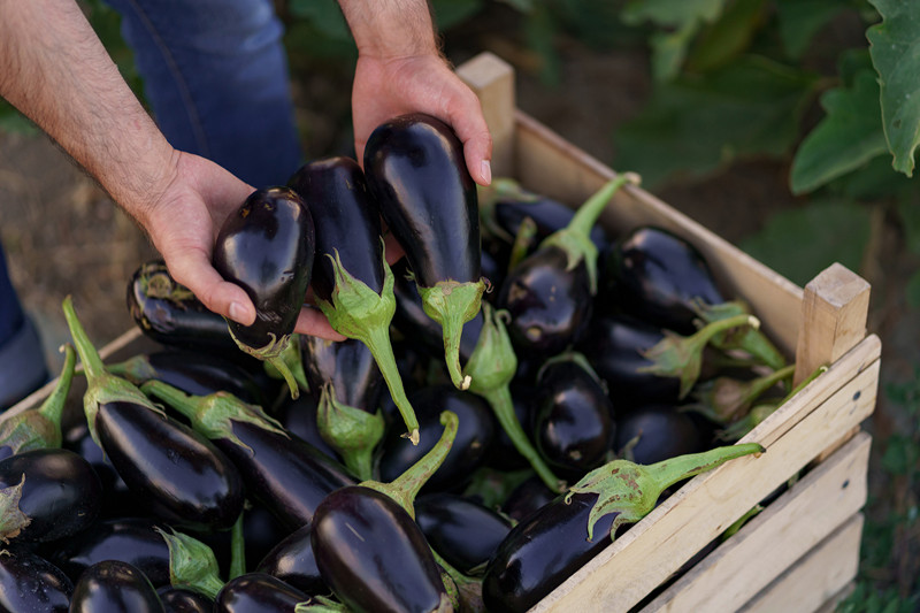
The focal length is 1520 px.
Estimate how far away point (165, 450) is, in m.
1.07
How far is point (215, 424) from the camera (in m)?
1.12
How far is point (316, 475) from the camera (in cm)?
109.8
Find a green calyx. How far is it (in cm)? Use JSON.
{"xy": [369, 329], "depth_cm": 105.7}
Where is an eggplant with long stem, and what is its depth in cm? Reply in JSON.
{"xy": [352, 265], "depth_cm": 105.5}
